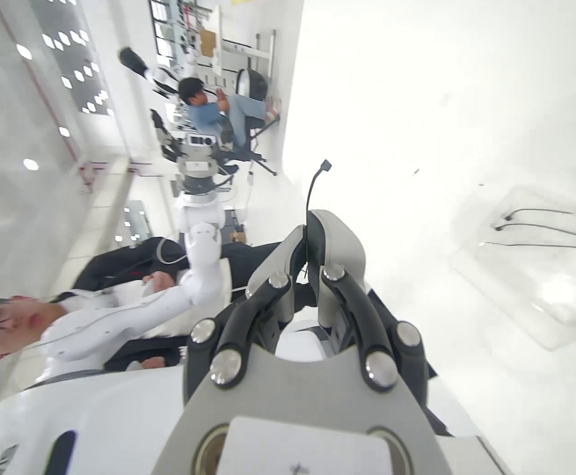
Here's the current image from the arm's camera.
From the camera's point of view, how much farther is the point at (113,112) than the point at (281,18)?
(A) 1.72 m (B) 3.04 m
B
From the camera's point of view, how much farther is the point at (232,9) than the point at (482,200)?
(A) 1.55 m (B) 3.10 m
B
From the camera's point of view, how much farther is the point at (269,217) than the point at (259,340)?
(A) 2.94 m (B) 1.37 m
A
